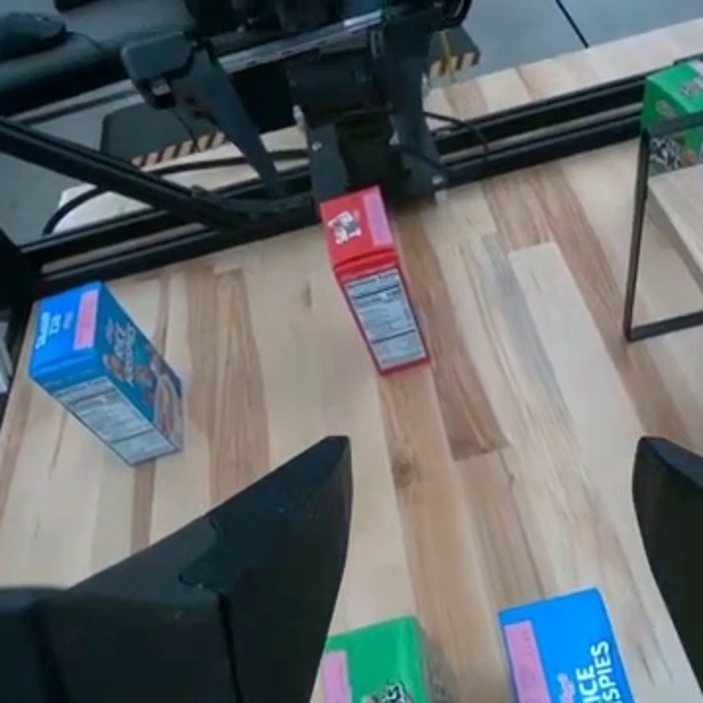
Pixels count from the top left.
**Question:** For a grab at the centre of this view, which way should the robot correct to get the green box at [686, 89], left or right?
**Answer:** right

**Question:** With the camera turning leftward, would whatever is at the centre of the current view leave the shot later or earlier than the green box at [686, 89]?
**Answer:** later

